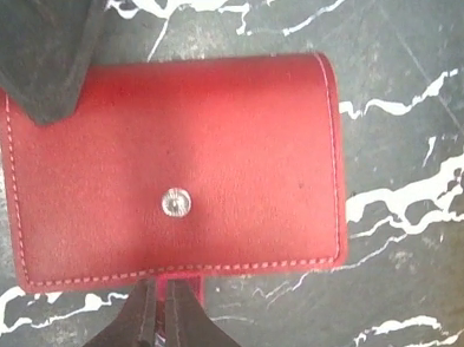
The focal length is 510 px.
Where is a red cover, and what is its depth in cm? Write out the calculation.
Location: (217, 128)
Opposite edges: (6, 185), (340, 157)
Span in the image = sqrt((340 - 6)^2 + (185 - 157)^2) = 335 px
Actual span ≈ 10.3 cm
Distance = focal length * actual span / span in the image = 510 * 10.3 / 335 = 15.7 cm
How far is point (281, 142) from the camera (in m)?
0.156
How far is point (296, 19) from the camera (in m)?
0.182
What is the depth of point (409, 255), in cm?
20.2
